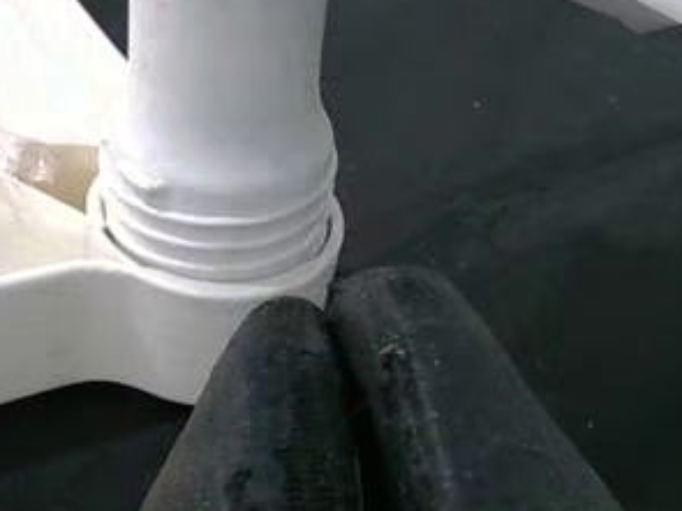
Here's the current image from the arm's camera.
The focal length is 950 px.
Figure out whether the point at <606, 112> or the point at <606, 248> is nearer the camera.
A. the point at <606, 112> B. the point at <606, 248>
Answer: B
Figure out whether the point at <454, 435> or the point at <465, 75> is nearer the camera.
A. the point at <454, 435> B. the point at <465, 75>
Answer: A
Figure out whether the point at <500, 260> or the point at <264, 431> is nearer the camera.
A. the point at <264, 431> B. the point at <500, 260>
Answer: A
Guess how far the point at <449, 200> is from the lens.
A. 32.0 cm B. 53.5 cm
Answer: A
